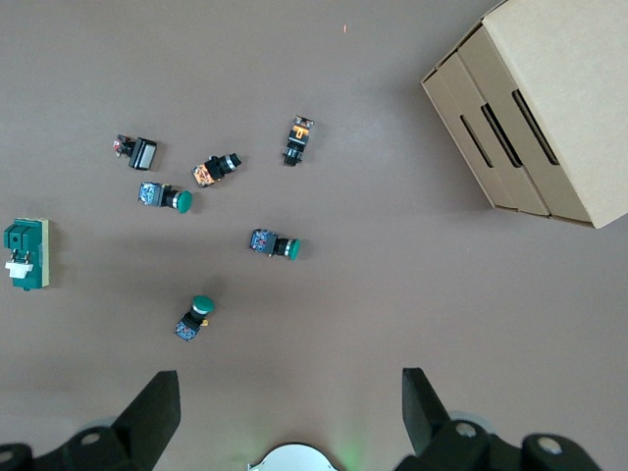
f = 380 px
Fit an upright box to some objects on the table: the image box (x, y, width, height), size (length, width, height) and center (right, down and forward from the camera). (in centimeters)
1. small black electronic component: [283, 115, 31, 51]; [7.7, 3.0, 3.6]; [-2.6, -15.0, 61.2] cm
2. small black electronic component: [114, 134, 43, 37]; [6.5, 5.0, 3.0]; [-29.6, -14.1, 62.6] cm
3. small black electronic component: [138, 182, 54, 32]; [8.5, 3.9, 3.1]; [-24.6, -6.6, 63.6] cm
4. small black electronic component: [250, 229, 50, 31]; [7.9, 4.0, 3.1]; [-6.5, 1.4, 64.3] cm

